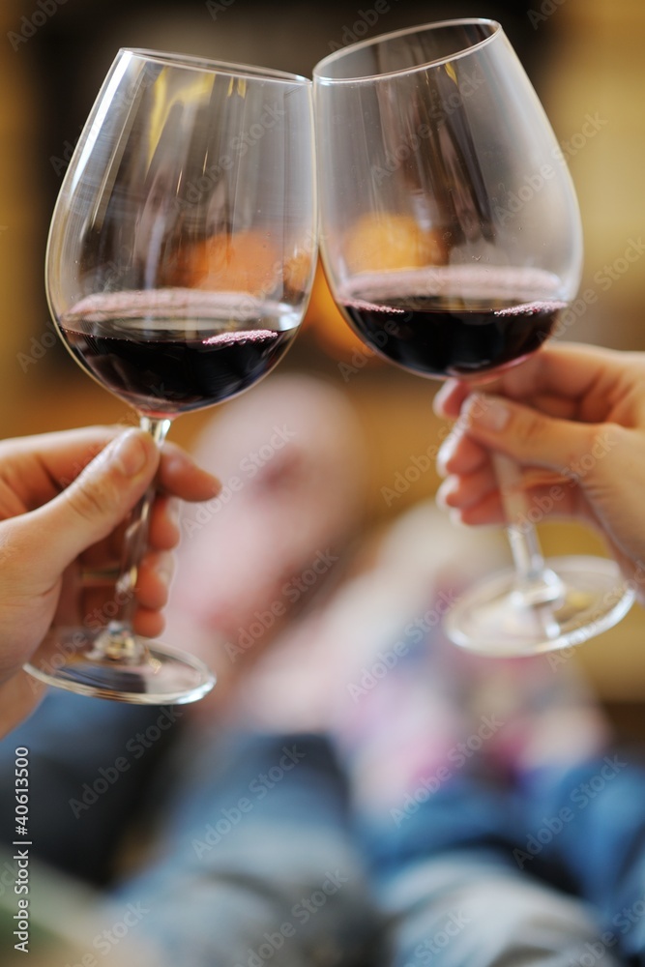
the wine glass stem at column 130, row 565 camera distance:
54.7 centimetres
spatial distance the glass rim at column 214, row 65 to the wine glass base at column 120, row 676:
21.7 centimetres
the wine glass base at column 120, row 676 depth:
53.2 centimetres
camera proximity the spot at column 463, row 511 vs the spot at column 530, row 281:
the spot at column 530, row 281
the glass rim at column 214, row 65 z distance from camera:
47.6 centimetres
